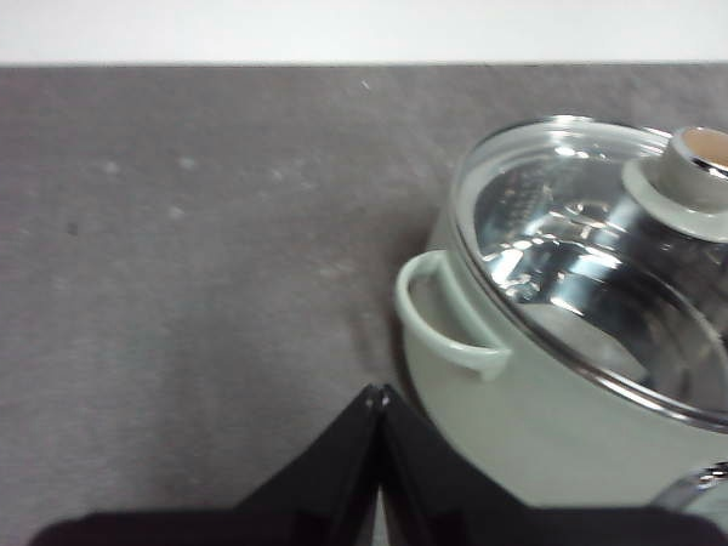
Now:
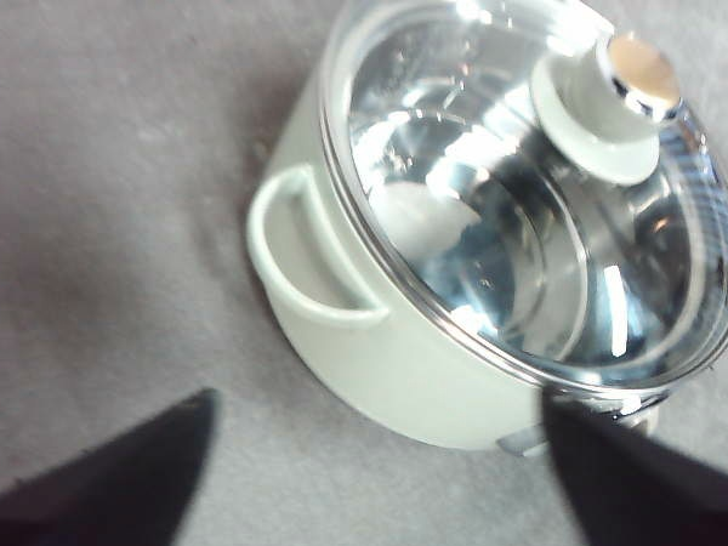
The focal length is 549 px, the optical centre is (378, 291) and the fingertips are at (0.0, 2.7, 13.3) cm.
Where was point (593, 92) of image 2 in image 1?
[680, 173]
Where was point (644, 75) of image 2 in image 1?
[719, 153]
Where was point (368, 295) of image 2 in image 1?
[492, 339]
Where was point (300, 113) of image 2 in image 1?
[435, 231]
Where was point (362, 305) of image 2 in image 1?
[486, 346]
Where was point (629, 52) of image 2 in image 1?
[701, 139]
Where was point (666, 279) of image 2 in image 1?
out of view
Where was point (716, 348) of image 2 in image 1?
out of view
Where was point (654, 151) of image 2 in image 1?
out of view
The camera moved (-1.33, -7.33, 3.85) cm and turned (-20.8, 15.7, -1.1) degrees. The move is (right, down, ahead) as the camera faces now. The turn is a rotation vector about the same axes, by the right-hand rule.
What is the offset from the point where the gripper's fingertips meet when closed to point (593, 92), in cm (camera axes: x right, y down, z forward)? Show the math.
In image 1: (680, 173)
Lens distortion: small
Without the rotation = (680, 173) rotated by (20.8, -15.7, 1.1) degrees = (538, -32)
Disparity in y = -32 - 92 = -124 px
Pixels from centre = -32 - 291 = -323 px
Depth = (focal length × move down - pixels from centre × move ahead) / disparity = (549 × (-7.33) - (-323) × 3.85) / (-124) = (-4024.17 - (-1243.55)) / (-124) = -2780.62 / (-124) = 22.4 cm
Right of the camera = (x - centre x) × depth / focal length = (593 - 378) × 22.4 / 549 = 8.8 cm
Down from the camera = (y - centre y) × depth / focal length = (92 - 291) × 22.4 / 549 = -8.1 cm
From the fingertips = (right, down, depth) - fingertips = (8.8, -8.1, 22.4) - (0.0, 2.7, 13.3) = (8.8, -10.8, 9.1) cm
Between the fingers? no
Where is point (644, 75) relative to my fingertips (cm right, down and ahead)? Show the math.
In image 1: (719, 153)
Lens distortion: small
Without the rotation = (719, 153) rotated by (20.8, -15.7, 1.1) degrees = (577, -50)
Disparity in y = -50 - 75 = -125 px
Pixels from centre = -50 - 291 = -341 px
Depth = (focal length × move down - pixels from centre × move ahead) / disparity = (549 × (-7.33) - (-341) × 3.85) / (-125) = (-4024.17 - (-1312.85)) / (-125) = -2711.32 / (-125) = 21.7 cm
Right of the camera = (x - centre x) × depth / focal length = (644 - 378) × 21.7 / 549 = 10.5 cm
Down from the camera = (y - centre y) × depth / focal length = (75 - 291) × 21.7 / 549 = -8.5 cm
From the fingertips = (right, down, depth) - fingertips = (10.5, -8.5, 21.7) - (0.0, 2.7, 13.3) = (10.5, -11.2, 8.4) cm
Between the fingers? no
